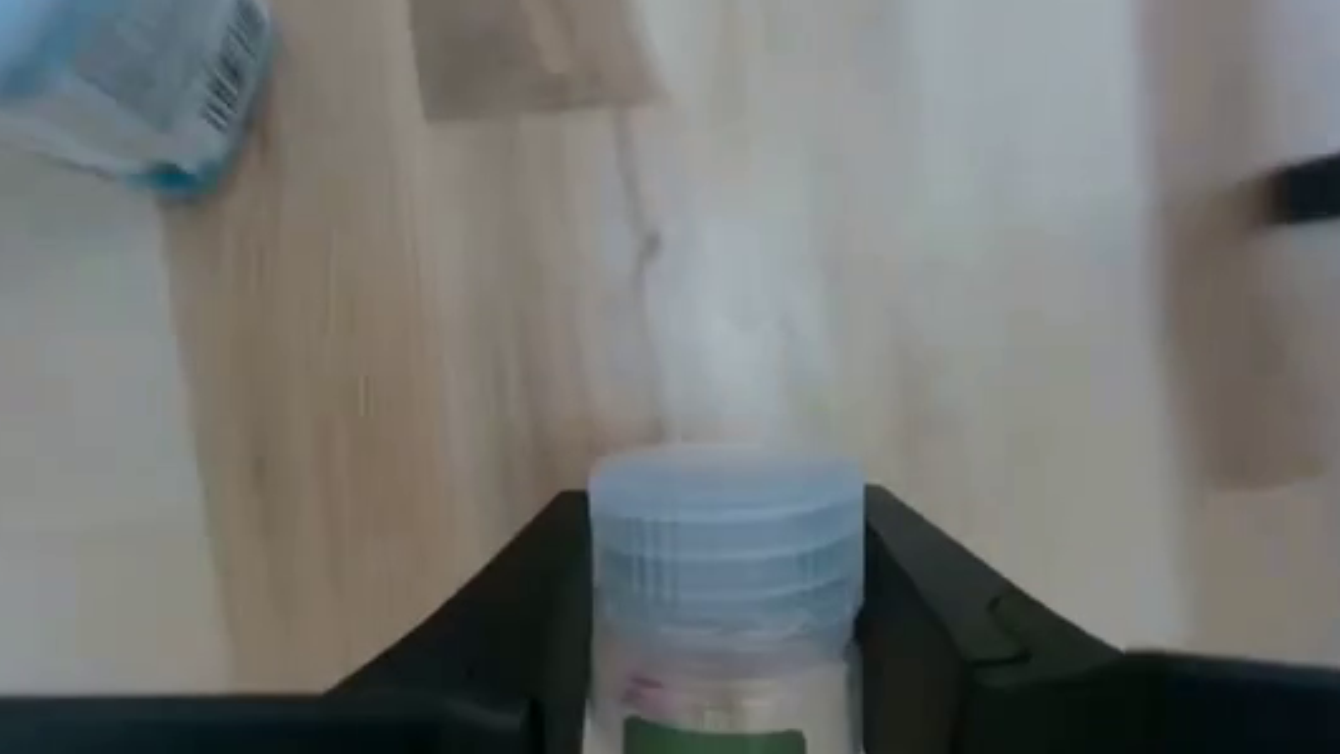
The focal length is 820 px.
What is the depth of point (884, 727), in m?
0.075
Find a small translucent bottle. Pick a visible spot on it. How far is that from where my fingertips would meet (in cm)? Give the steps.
Where the fingertips would meet: at (692, 530), depth ≈ 10.9 cm
Small translucent bottle: at (728, 525), depth ≈ 8.3 cm
Ahead = object depth - fingertip depth = 8.3 - 10.9 = -2.6 cm
Right of the fingertips ≈ 0.1 cm
Down from the fingertips ≈ -0.5 cm
Total distance = sqrt(ahead^2 + right^2 + down^2) = sqrt((-2.6)^2 + 0.1^2 + (-0.5)^2) = 2.6 cm
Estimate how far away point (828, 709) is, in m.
0.082
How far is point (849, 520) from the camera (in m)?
0.086
